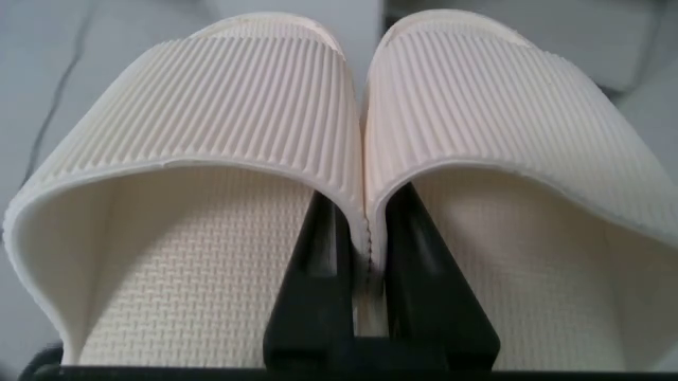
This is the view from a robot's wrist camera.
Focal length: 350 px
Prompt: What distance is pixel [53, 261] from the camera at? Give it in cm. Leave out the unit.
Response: 10.9

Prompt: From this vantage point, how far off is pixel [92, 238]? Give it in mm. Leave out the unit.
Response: 123

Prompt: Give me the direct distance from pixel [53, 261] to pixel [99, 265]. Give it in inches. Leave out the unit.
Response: 0.6

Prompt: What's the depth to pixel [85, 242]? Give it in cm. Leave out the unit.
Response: 12.1

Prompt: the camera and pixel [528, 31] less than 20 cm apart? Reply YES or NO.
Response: NO

